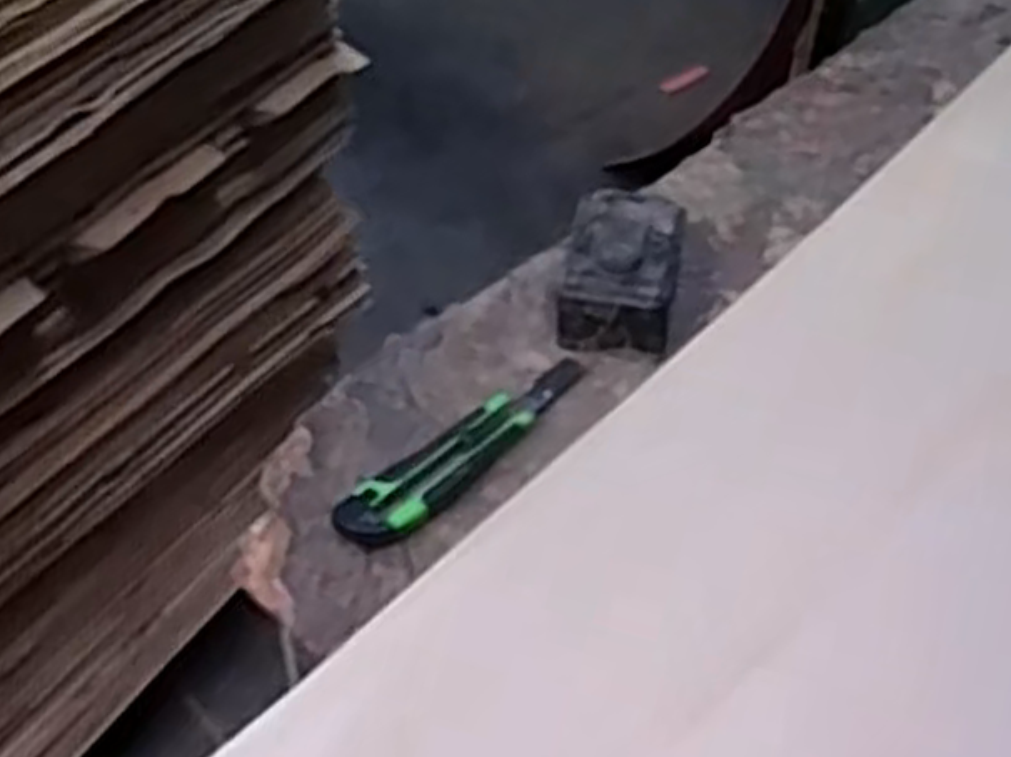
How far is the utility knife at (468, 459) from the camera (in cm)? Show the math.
Opposite edges: (338, 534), (584, 373)
Actual span across the view ≈ 18.5 cm
Apparent span = √((584 - 338)² + (534 - 373)²) = 294 px
Focal length ≈ 1260 px
Depth = focal length · actual span / apparent span = 1260 · 18.5 / 294 = 79.3 cm
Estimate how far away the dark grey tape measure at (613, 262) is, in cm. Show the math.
Opposite edges: (631, 191), (605, 349)
Actual span across the view ≈ 11.0 cm
Apparent span = √((631 - 605)² + (349 - 191)²) = 160 px
Depth = focal length · actual span / apparent span = 1260 · 11.0 / 160 = 86.6 cm
